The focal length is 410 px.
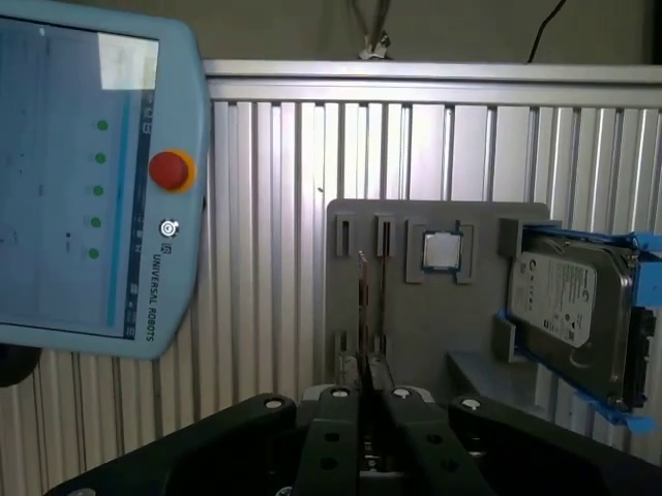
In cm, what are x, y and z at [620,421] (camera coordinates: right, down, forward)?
(17.3, 10.1, 24.3)

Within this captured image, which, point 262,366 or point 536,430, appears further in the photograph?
point 262,366

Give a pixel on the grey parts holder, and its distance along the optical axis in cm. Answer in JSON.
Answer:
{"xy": [434, 331], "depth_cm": 39.0}

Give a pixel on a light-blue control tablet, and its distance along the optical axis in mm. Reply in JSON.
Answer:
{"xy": [83, 176], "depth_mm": 350}

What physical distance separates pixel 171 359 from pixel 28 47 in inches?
11.74

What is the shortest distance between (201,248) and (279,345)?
0.12m

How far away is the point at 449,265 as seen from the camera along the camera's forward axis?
0.37 metres

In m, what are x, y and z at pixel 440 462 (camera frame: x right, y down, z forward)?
(0.022, 0.042, 0.082)

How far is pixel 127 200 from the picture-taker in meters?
0.35

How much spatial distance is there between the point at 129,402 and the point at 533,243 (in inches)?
16.01

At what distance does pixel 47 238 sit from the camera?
356mm

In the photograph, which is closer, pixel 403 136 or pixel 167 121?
pixel 167 121

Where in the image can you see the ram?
(361,311)

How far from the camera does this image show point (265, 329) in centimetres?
39.6

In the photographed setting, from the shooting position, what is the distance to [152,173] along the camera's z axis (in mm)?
325

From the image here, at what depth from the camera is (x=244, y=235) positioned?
0.39m

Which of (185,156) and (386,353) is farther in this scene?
(386,353)

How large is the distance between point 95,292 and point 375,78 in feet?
1.04

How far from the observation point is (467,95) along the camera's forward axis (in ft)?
1.22

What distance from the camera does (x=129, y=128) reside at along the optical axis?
1.127 feet
